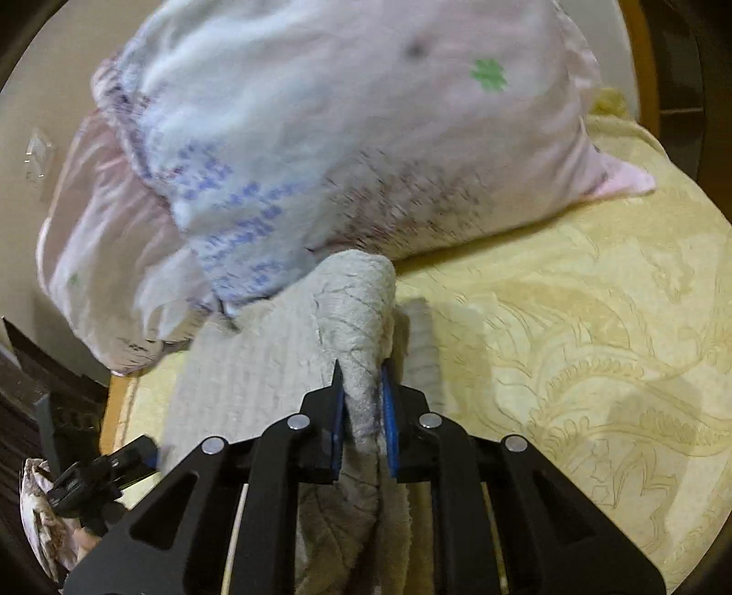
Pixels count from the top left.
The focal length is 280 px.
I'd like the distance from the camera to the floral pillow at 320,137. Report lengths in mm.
149 mm.
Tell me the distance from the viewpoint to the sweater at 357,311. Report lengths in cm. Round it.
13 cm.
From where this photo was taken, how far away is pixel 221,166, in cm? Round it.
17 cm.
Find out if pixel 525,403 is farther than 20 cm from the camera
No.
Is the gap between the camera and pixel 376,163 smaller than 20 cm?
Yes.
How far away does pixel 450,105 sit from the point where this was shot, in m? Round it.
0.13 m.
